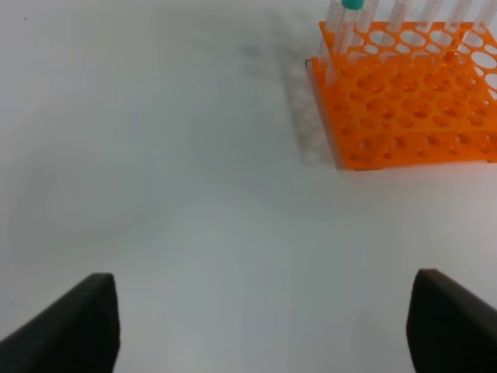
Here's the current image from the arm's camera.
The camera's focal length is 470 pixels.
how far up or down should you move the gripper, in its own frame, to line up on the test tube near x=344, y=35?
Looking through the wrist camera, the vertical separation between the gripper's forward line and the test tube near x=344, y=35 is 3.4 cm up.

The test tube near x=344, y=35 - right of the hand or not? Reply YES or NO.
YES

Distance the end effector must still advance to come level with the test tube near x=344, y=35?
The fingertips would come level with the test tube near x=344, y=35 after a forward move of 36.2 cm.

